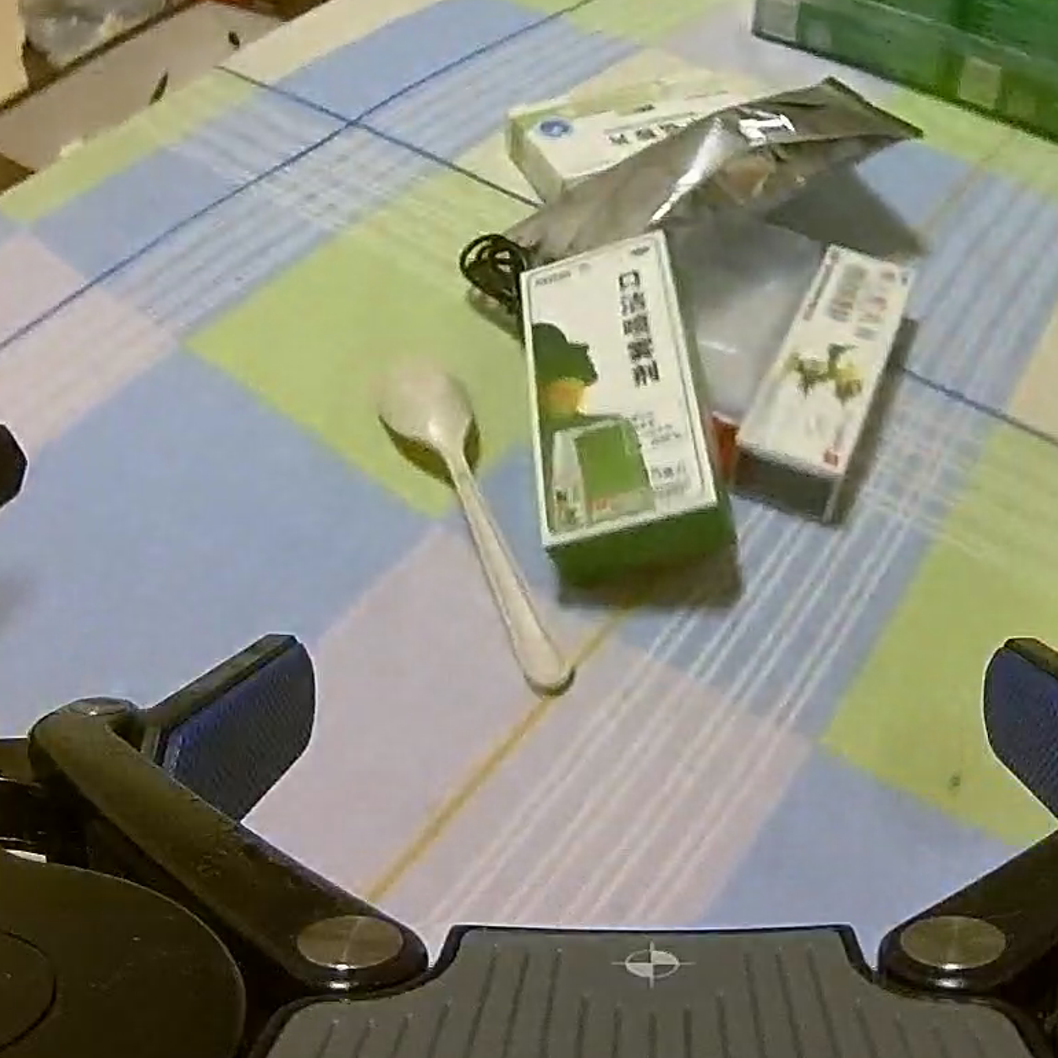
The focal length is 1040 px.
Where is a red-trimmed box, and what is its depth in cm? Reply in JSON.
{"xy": [826, 377], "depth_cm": 37.5}
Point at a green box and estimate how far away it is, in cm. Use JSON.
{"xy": [617, 404], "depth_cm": 33.1}
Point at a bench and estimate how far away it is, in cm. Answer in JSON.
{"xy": [131, 495], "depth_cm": 34.3}
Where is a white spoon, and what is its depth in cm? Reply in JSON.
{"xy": [466, 480], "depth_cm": 35.5}
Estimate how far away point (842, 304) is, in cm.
40.6
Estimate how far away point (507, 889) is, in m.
0.258
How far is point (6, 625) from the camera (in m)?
0.298
